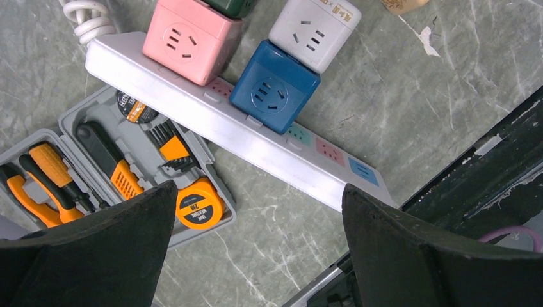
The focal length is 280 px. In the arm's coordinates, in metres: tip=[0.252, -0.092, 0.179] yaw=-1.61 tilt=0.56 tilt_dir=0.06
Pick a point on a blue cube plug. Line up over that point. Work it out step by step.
Blue cube plug: pixel (278, 83)
Spot straight below the gripper: (270, 141)
Offset right in the picture ~ 0.005 m
Offset up in the picture ~ 0.047 m
Picture right, in the arm's axes = (cos(yaw), sin(yaw)) = (cos(-1.61), sin(-1.61)) = (-0.039, -0.999)
Picture up, in the arm's axes = (-sin(yaw), cos(yaw)) = (0.999, -0.039)
Move = offset right * picture right + offset up * picture up = 0.005 * (-0.039, -0.999) + 0.047 * (0.999, -0.039) = (0.047, -0.007) m
Goal = tip + move = (0.252, -0.092) + (0.047, -0.007) = (0.299, -0.099) m
Length of the move = sqrt(0.047**2 + (-0.007)**2) = 0.048 m
Lined up already (within 0.02 m)? 0.048 >= 0.02, so no
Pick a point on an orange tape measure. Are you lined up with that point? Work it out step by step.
Orange tape measure: pixel (200, 204)
Spot straight below the gripper: (270, 141)
Offset right in the picture ~ -0.085 m
Offset up in the picture ~ -0.095 m
Picture right, in the arm's axes = (cos(yaw), sin(yaw)) = (cos(-1.61), sin(-1.61)) = (-0.039, -0.999)
Picture up, in the arm's axes = (-sin(yaw), cos(yaw)) = (0.999, -0.039)
Move = offset right * picture right + offset up * picture up = -0.085 * (-0.039, -0.999) + (-0.095) * (0.999, -0.039) = (-0.092, 0.089) m
Goal = tip + move = (0.252, -0.092) + (-0.092, 0.089) = (0.160, -0.003) m
Length of the move = sqrt((-0.092)**2 + 0.089**2) = 0.128 m
Lined up (within 0.02 m)? 0.128 >= 0.02, so no
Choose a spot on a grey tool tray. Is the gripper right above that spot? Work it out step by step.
Grey tool tray: pixel (97, 109)
Spot straight below the gripper: (270, 141)
Offset right in the picture ~ -0.203 m
Offset up in the picture ~ 0.012 m
Picture right, in the arm's axes = (cos(yaw), sin(yaw)) = (cos(-1.61), sin(-1.61)) = (-0.039, -0.999)
Picture up, in the arm's axes = (-sin(yaw), cos(yaw)) = (0.999, -0.039)
Move = offset right * picture right + offset up * picture up = -0.203 * (-0.039, -0.999) + 0.012 * (0.999, -0.039) = (0.020, 0.202) m
Goal = tip + move = (0.252, -0.092) + (0.020, 0.202) = (0.272, 0.110) m
Length of the move = sqrt(0.020**2 + 0.202**2) = 0.203 m
Lined up (within 0.02 m)? 0.203 >= 0.02, so no
